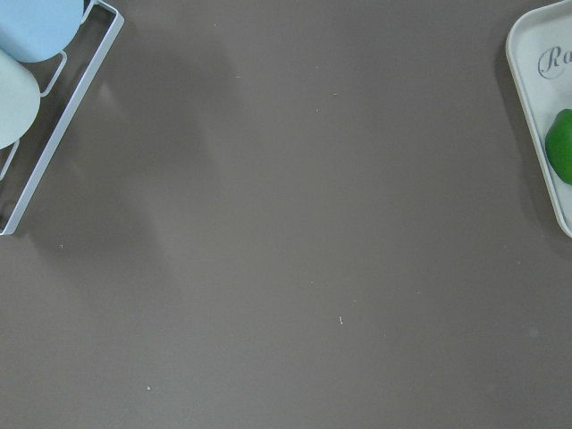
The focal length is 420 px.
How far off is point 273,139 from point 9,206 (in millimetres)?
246

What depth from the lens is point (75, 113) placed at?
375 millimetres

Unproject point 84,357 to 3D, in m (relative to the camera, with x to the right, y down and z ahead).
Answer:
(-0.183, 0.127, 0.376)

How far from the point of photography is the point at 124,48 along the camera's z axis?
1.229 ft

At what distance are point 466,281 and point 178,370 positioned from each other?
27.4 cm

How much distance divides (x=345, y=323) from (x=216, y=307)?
0.387 feet

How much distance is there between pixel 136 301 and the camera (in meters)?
0.38

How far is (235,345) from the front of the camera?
37.8 centimetres

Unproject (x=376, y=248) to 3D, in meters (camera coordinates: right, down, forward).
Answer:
(0.082, 0.029, 0.378)

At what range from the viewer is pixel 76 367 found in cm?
37.6

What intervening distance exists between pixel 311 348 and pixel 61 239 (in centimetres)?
24.7

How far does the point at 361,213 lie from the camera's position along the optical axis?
37.8 cm

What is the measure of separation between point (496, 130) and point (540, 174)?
0.188ft

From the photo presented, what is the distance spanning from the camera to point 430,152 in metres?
0.38

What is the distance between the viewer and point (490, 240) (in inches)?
14.93

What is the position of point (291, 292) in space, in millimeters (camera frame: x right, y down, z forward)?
(5, 69, 378)

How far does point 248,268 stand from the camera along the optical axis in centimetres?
37.7

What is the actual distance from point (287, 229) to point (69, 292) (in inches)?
8.09
